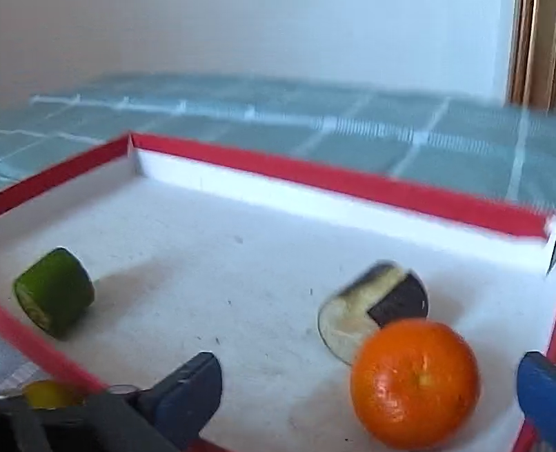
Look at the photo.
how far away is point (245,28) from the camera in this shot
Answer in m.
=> 0.881 m
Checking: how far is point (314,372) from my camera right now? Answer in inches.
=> 8.1 in
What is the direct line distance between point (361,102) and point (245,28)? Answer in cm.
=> 41.1 cm
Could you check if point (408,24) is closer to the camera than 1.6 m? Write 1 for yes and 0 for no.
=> 1
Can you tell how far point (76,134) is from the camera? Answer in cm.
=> 51.9 cm
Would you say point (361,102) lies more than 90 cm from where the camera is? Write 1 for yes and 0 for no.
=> 0
